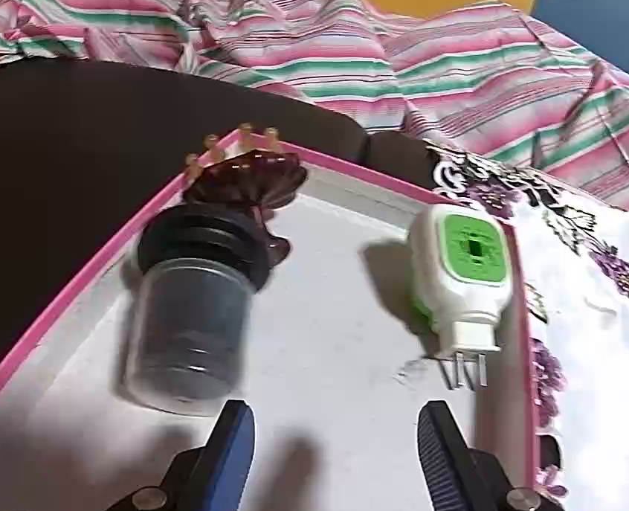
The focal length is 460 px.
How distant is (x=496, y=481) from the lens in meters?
0.08

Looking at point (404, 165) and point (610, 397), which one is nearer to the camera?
point (610, 397)

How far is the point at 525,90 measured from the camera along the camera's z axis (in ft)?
1.91

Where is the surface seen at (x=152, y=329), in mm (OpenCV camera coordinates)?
(-56, 25, 149)

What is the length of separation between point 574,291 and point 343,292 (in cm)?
18.7

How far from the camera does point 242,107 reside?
404 mm

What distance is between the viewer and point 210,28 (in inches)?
24.21

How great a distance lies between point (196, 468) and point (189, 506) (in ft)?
0.04

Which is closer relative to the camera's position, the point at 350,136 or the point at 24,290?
the point at 24,290

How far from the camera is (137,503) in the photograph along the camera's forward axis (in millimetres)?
70

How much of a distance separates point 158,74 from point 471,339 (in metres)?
0.40

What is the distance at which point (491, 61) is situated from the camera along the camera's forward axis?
63.2cm

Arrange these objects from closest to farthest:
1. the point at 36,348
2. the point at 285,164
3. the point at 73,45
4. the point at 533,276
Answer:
the point at 36,348, the point at 285,164, the point at 533,276, the point at 73,45

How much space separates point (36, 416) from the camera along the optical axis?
148 mm

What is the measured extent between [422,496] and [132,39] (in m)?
0.59

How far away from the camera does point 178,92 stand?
407mm

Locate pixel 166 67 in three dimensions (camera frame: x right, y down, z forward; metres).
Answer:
(-0.178, -0.228, 0.498)

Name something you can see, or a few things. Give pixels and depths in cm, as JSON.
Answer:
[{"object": "pink-rimmed white tray", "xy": [47, 322], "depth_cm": 15.4}, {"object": "black cap", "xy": [204, 237], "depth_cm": 17.0}]
